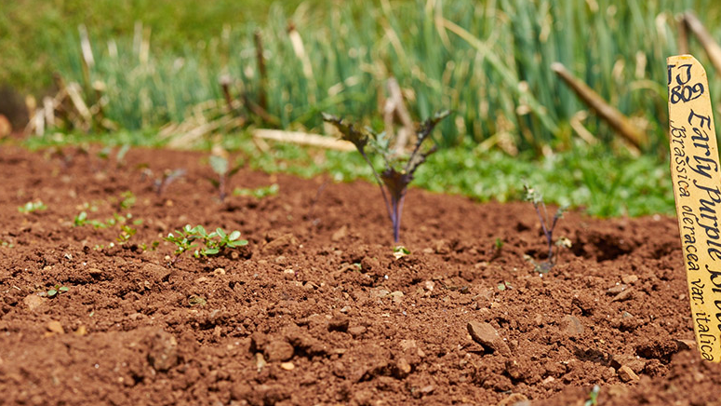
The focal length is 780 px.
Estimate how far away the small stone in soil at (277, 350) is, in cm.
165.0
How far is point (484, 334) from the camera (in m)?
1.738
